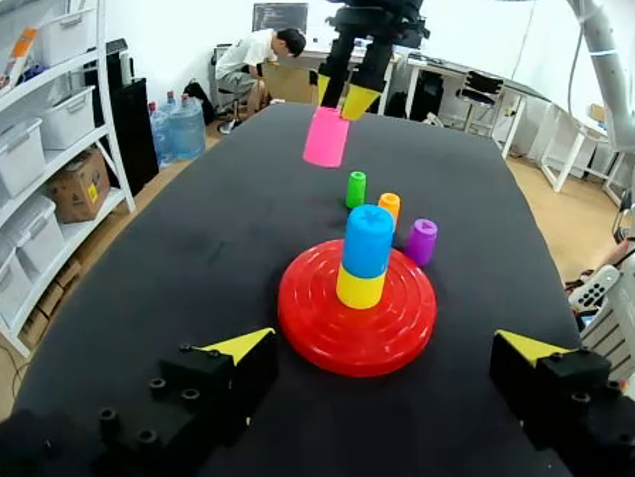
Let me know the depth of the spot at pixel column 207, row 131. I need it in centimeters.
about 241.1 centimetres
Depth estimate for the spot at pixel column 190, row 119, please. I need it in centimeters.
about 185.7 centimetres
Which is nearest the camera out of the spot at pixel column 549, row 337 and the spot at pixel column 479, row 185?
the spot at pixel column 549, row 337
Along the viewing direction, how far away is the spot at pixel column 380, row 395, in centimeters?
about 24.6 centimetres
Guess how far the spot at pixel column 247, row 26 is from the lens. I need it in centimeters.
about 263.0 centimetres
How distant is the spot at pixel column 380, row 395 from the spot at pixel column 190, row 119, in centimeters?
about 211.0 centimetres
